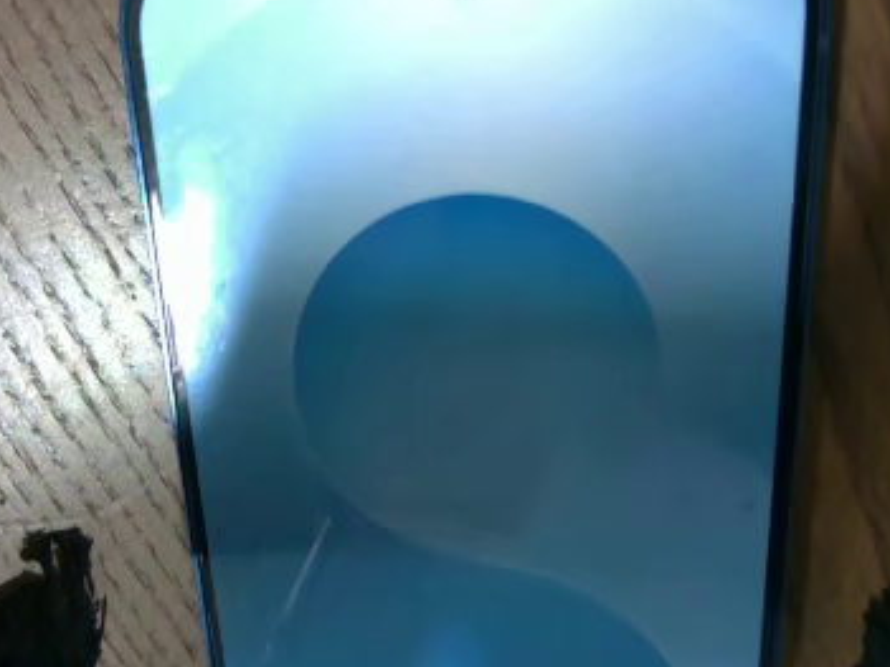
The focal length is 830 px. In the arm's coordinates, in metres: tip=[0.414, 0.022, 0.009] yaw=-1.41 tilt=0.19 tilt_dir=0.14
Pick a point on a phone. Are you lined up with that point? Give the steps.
Phone: at (477, 120)
Spot straight below the gripper: (468, 554)
Error right in the picture ≈ 0.000 m
Error up in the picture ≈ 0.057 m
Picture right, in the arm's axes = (cos(yaw), sin(yaw)) = (cos(-1.41), sin(-1.41)) = (0.160, -0.987)
Picture up, in the arm's axes = (-sin(yaw), cos(yaw)) = (0.987, 0.160)
Move = error right · picture right + error up · picture up = 0.000 · (0.160, -0.987) + 0.057 · (0.987, 0.160) = (0.056, 0.009) m
New position = tip + move = (0.414, 0.022) + (0.056, 0.009) = (0.470, 0.031) m
Distance to move = √(0.056² + 0.009²) = 0.057 m
Lined up (within 0.02 m)? 0.057 ≥ 0.02, so no
